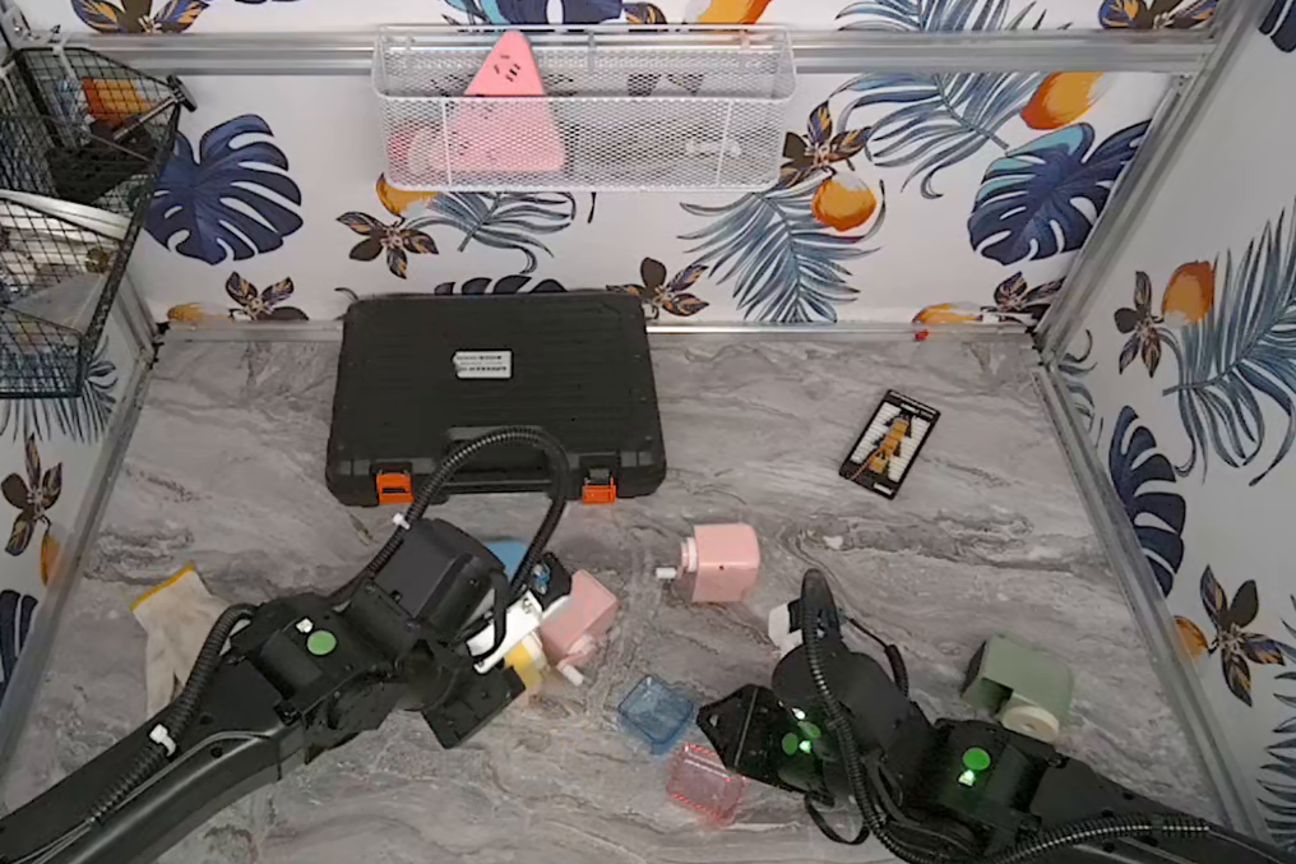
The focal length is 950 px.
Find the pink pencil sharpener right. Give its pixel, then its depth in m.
(722, 563), 0.938 m
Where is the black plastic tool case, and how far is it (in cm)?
(558, 387), 107.8 cm
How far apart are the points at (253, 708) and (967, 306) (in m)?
1.102
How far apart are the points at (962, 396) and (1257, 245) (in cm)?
34.2
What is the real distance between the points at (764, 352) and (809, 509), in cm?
24.6
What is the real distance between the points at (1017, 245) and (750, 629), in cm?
61.0
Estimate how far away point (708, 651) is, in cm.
96.2
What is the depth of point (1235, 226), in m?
0.889
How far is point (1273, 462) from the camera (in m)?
0.887
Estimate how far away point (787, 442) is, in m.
1.136
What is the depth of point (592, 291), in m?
1.249
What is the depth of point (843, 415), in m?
1.157
